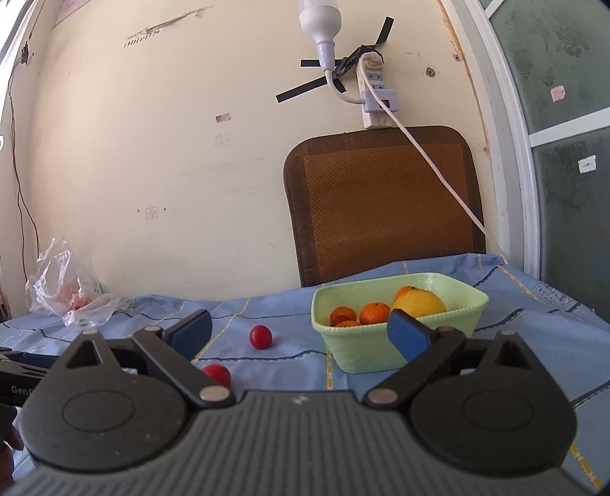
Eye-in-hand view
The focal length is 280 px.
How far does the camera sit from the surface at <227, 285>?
The depth is 58.1 cm.
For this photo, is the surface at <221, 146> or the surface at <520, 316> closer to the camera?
The surface at <520, 316> sits closer.
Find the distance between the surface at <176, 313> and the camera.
Estimated at 53.0 cm.
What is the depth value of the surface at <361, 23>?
The surface at <361, 23> sits about 48.7 cm away.
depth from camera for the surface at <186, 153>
The surface at <186, 153> sits about 55.9 cm away.
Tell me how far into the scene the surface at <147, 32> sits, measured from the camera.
It's about 53.2 cm away.
